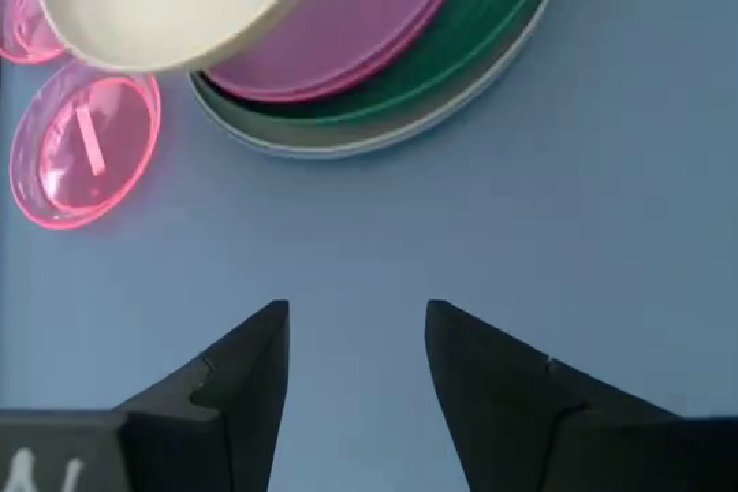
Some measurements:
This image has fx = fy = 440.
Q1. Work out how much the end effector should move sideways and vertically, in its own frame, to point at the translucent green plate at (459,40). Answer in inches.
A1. In the tool frame, pointing the fingers straight at the translucent green plate at (459,40) calls for a shift of 2.7 in right and 3.3 in up.

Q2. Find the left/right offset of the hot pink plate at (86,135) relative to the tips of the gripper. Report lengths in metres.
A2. It comes to 0.207 m left.

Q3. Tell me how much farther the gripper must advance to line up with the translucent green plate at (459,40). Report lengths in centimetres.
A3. Roughly 18.2 cm.

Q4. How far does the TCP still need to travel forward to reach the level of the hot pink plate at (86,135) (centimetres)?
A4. The hot pink plate at (86,135): 28.4 cm.

